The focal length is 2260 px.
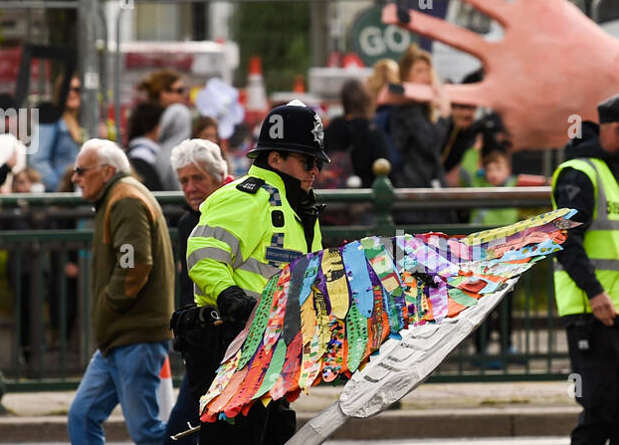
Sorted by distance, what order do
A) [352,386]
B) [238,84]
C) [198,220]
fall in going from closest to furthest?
[352,386]
[198,220]
[238,84]

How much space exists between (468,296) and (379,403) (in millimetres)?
618

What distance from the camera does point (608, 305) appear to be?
10668mm

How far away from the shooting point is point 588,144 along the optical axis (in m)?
10.9

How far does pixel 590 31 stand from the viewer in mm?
17007

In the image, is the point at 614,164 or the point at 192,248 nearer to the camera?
the point at 192,248

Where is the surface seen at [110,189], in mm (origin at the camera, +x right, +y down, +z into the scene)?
(-933, -153, 10716)

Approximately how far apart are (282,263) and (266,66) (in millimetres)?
16897

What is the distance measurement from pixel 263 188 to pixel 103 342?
7.25 ft

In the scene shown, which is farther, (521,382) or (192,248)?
(521,382)

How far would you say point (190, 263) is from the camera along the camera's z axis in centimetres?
868

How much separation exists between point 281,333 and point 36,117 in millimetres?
10364

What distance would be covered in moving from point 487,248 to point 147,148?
8.34 m

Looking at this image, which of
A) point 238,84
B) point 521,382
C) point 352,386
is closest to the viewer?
point 352,386

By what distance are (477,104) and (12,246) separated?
4.02 meters

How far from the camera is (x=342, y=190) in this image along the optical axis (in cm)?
1487

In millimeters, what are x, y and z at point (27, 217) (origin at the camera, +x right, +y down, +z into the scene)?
(-1918, -32, 15522)

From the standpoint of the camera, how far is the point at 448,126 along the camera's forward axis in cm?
1736

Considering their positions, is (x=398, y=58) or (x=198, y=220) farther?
(x=398, y=58)

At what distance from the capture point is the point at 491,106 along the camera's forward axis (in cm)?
1712

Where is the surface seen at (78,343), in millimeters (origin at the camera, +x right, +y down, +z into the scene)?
(-1521, 800, 14955)

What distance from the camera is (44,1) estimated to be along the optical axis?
20.8 metres

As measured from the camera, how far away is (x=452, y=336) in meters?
7.92
